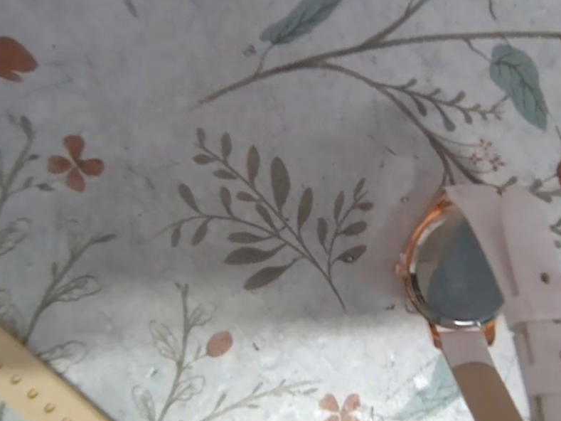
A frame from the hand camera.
How far does the point at (313, 203) lie from the point of view of this shot, in cm? Just the number. 13
what is distance of the point at (395, 354) to the camera
In cm, please. Just the number. 13
Please give distance of the point at (313, 203) from the point at (132, 400). In cm, please. Just the number. 7
What's the range from the camera to the point at (158, 72), in cm? Just the number. 12
